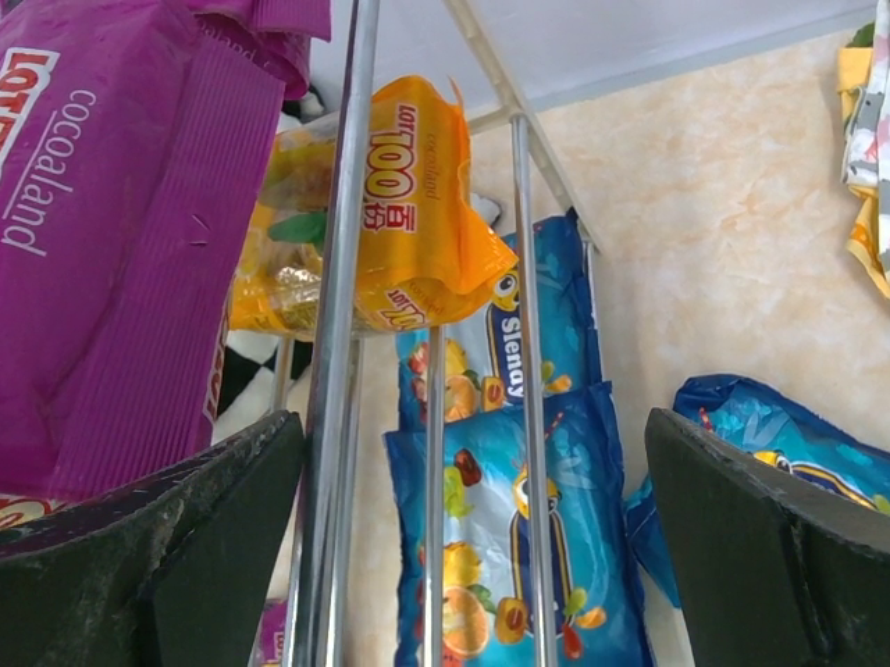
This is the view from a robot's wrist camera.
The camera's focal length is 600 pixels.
estimated depth of the blue fruit-candy bag at pixel 737,406 (inches): 15.7
lateral correction for the purple bag at pixel 82,167: left
the blue fruit-candy bag at pixel 737,406 left-right offset (inches): right 6.6
